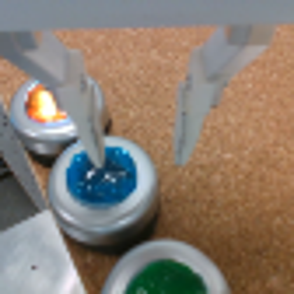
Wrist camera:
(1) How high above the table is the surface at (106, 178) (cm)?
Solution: 4.7
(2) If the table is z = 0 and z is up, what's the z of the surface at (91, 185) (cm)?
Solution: 4.6
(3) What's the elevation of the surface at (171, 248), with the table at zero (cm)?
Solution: 3.4
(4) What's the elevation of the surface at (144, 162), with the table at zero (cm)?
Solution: 3.8
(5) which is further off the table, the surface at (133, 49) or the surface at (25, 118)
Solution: surface at (25, 118)
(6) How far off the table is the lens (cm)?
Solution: 23.0
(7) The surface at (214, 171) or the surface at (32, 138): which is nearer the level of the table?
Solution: surface at (214, 171)
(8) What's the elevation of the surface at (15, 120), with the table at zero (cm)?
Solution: 3.0
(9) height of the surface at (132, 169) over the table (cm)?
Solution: 4.5
